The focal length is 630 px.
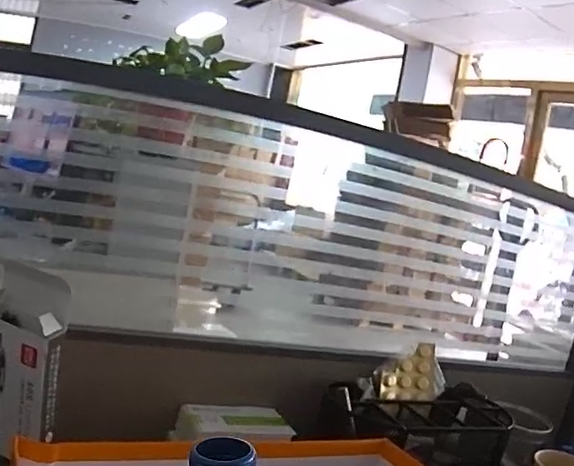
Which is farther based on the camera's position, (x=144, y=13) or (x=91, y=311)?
(x=144, y=13)

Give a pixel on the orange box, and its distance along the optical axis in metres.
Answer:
(93,459), 0.365 metres

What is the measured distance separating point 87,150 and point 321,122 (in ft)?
0.683

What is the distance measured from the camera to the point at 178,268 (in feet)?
1.761

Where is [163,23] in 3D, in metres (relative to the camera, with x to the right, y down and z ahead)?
(-1.044, -1.880, 5.297)

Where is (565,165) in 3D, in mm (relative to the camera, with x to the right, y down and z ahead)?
(2192, -589, 4624)

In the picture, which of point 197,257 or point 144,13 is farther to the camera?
point 144,13

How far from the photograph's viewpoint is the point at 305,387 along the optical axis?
23.57 inches

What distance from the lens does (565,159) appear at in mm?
4637

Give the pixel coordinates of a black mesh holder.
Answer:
(430, 430)

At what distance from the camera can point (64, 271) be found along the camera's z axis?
1.628 ft

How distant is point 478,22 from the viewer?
4.768 meters

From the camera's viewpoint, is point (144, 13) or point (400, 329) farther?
point (144, 13)

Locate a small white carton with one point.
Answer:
(21, 396)

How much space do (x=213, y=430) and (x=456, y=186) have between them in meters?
0.348

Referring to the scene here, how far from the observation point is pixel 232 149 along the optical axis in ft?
1.768

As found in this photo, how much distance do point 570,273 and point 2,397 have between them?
2.170 ft

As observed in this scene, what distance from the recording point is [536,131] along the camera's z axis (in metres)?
4.892

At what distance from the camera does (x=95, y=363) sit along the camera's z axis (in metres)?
0.511

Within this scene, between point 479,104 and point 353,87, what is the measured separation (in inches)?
45.70
